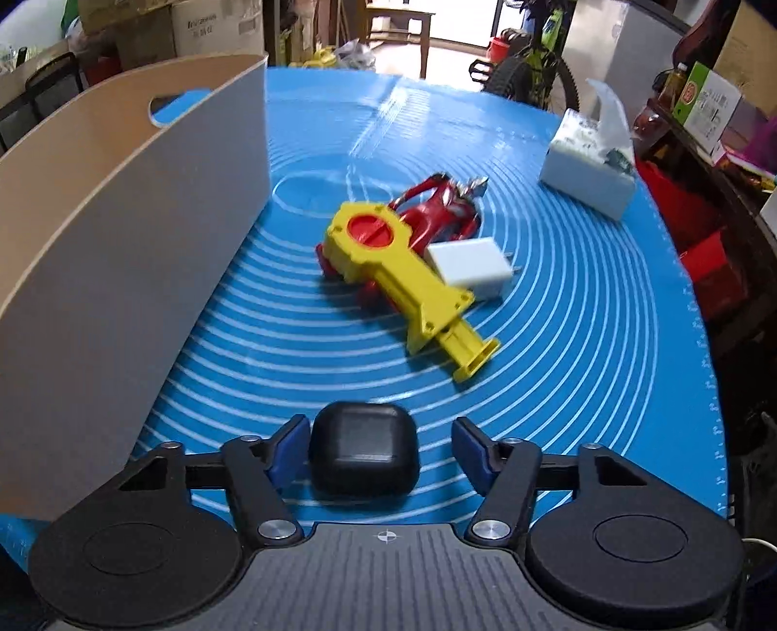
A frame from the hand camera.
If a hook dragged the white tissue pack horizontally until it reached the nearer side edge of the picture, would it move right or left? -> right
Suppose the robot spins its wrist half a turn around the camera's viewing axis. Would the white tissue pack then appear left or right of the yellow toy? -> left
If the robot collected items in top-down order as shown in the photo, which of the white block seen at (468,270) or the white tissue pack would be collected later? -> the white block
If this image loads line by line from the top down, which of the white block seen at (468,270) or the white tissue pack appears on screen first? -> the white tissue pack
